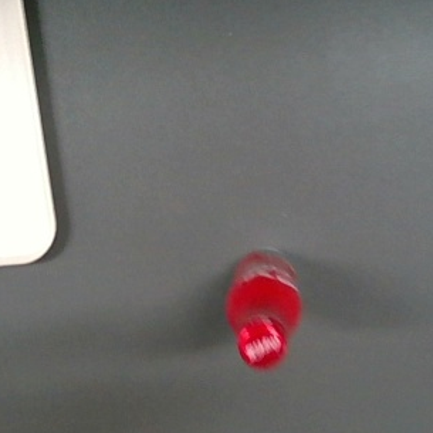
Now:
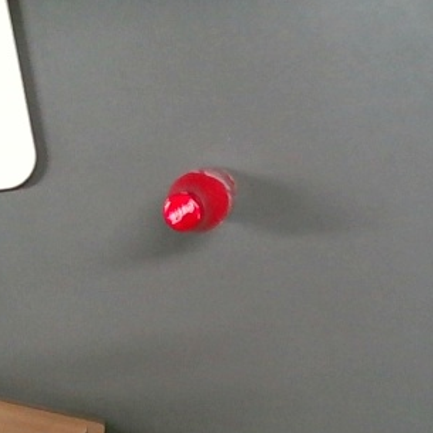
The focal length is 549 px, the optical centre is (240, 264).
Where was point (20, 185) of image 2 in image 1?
[37, 260]
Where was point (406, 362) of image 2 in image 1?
out of view
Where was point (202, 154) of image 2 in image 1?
[252, 230]
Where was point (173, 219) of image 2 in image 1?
[252, 355]
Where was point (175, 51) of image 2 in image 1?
[226, 112]
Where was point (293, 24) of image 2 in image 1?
[365, 87]
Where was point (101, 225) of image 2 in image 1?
[130, 307]
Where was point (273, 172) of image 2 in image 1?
[334, 254]
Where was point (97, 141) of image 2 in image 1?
[129, 211]
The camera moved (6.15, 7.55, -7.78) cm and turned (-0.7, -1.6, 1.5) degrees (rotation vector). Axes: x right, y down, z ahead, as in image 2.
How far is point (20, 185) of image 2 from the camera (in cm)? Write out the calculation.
In image 1: (37, 260)
Lens distortion: small
With the camera's turn undone = (37, 260) rotated by (0.7, 1.6, -1.5) degrees = (54, 258)
Shift in y = 258 - 185 = 73 px
Pixels from centre = 258 - 264 = -6 px
Depth = (focal length × move down - pixels from centre × move ahead) / shift = (549 × 7.55 - (-6) × (-7.78)) / 73 = (4144.95 - 46.68) / 73 = 4098.27 / 73 = 56.1 cm
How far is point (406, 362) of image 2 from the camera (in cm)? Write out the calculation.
In image 1: out of view, so can't triangulate
Estimated depth ≈ 58.0 cm
